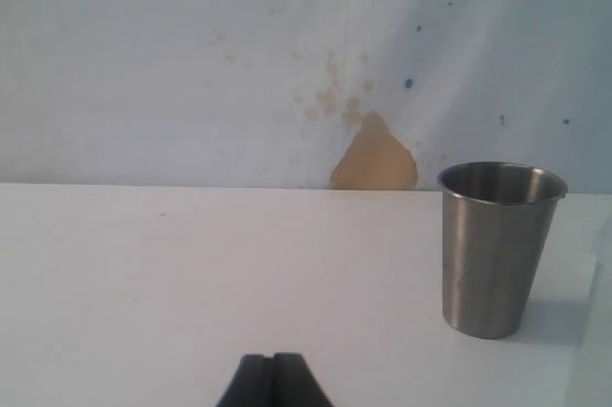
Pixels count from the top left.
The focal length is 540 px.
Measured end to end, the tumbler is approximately 13.6 cm.
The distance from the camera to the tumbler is 38.2 cm.
